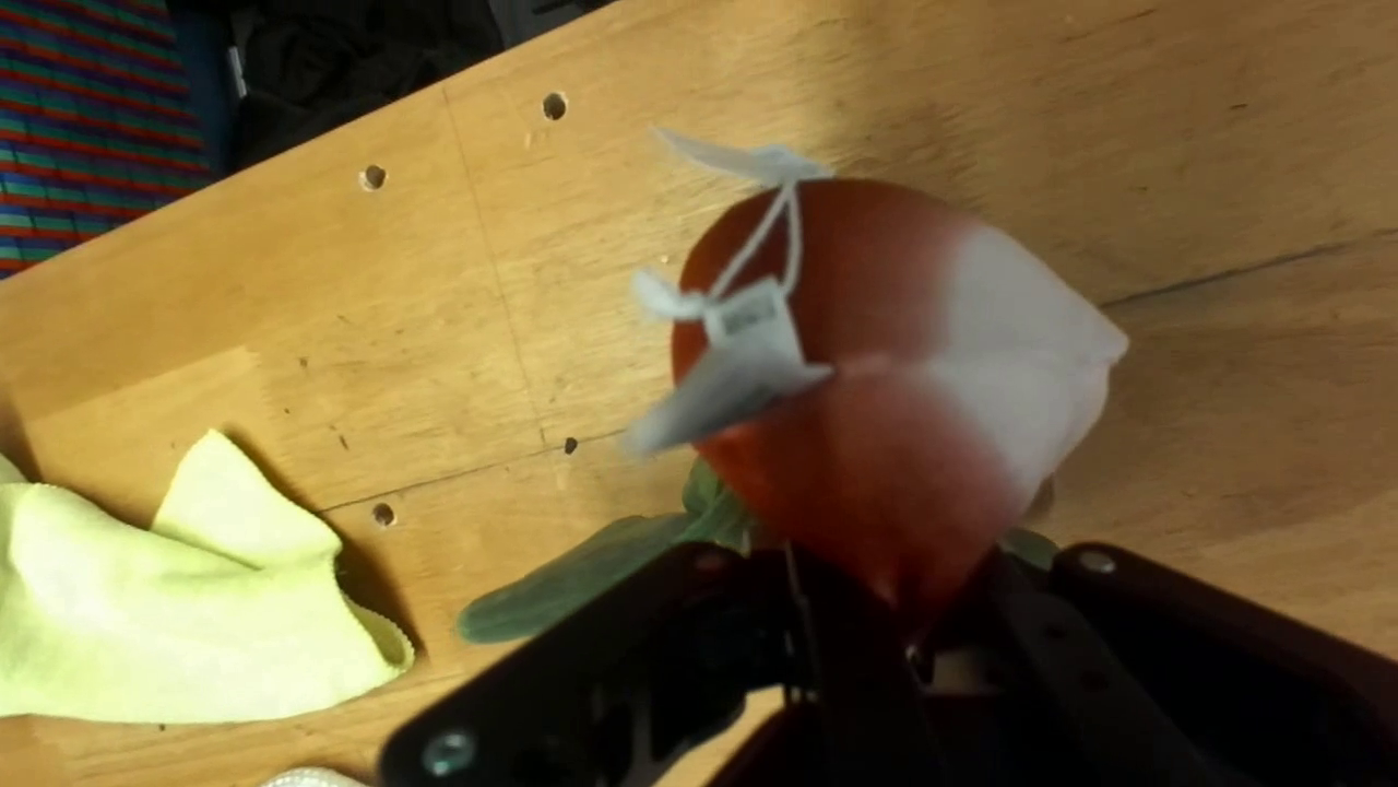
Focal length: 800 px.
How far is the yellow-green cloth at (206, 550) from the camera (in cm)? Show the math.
True size ≈ 12.1 cm
Edges: (206, 435), (206, 721)
Size in pixels = 721 − 435 = 286 px
Depth = focal length × true size / size in pixels = 800 × 12.1 / 286 = 33.8 cm
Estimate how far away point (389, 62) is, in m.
1.237
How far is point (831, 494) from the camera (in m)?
0.108
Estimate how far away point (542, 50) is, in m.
0.283
